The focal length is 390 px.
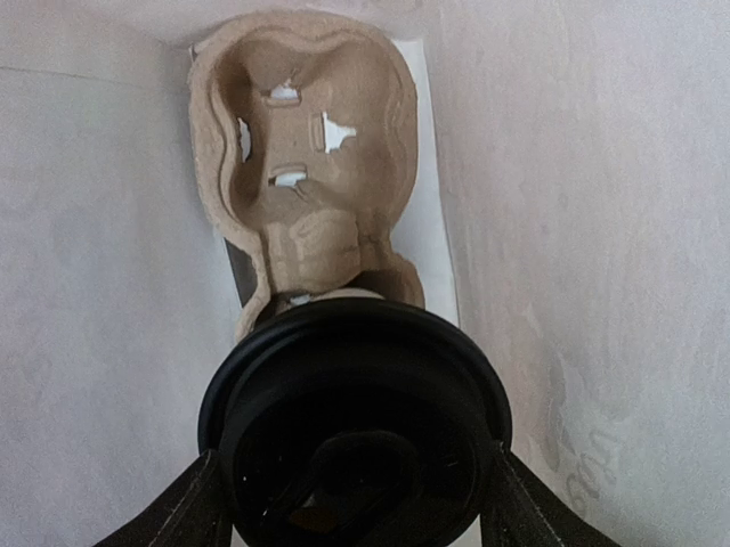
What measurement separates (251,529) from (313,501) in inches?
0.70

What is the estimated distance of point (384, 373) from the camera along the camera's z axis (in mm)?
75

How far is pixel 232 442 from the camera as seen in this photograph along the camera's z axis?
0.253 feet

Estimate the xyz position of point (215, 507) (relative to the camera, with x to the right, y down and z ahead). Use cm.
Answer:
(-3.5, 5.8, 8.1)

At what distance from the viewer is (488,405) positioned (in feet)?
0.30

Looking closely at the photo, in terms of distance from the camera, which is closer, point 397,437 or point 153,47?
point 397,437

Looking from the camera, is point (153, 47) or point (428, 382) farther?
point (153, 47)

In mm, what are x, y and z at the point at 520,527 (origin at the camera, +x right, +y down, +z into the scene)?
(37, 56, 69)

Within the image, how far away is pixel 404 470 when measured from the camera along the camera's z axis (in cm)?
7.7

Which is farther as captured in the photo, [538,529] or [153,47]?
[153,47]

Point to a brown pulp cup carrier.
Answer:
(305, 148)

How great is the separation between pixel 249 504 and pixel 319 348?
0.136ft

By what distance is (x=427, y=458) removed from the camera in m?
0.08

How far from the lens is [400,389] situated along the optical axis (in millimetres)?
75

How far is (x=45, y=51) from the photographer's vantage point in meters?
0.14

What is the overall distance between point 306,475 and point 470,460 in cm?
3.6

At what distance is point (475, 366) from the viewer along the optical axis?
0.09m
